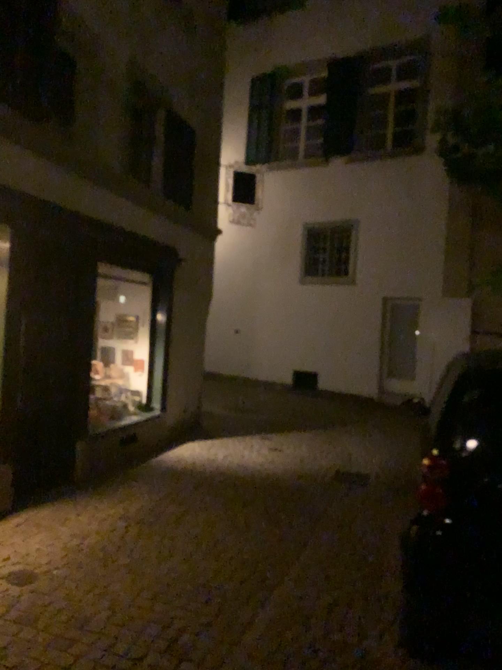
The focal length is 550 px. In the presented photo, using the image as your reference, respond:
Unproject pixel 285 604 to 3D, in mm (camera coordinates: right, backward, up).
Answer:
(206, -3238, -1629)

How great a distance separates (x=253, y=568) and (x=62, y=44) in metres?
4.18

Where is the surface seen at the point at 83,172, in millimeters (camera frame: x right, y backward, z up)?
(-1451, -4797, 1350)

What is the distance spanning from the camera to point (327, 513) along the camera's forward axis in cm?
482

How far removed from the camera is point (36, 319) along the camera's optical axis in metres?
4.50

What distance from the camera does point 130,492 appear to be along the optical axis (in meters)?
4.91

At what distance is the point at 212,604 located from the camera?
3168 millimetres

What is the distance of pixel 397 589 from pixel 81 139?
4.25 m

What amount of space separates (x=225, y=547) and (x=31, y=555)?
1303 mm

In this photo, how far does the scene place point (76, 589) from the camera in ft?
10.4

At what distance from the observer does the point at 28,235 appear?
4.30 meters

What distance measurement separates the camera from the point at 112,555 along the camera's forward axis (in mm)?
3643

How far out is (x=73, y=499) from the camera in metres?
4.57

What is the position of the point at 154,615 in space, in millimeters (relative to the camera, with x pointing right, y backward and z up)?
(-523, -3006, -1569)

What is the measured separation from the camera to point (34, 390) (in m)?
4.51
